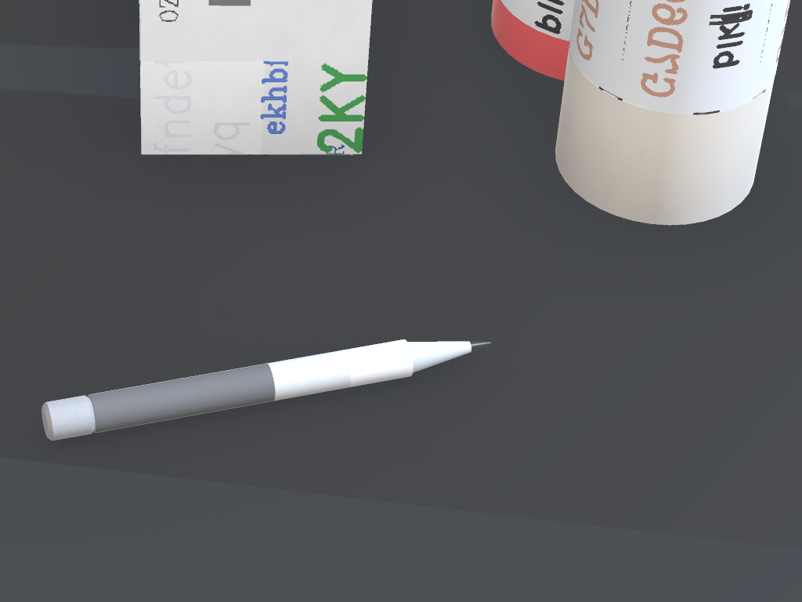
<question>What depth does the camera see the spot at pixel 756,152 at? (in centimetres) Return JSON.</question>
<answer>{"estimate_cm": 73.3}</answer>
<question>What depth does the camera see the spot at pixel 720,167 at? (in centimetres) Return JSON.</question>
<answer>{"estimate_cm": 72.0}</answer>
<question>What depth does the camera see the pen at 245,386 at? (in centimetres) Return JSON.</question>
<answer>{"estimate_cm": 65.4}</answer>
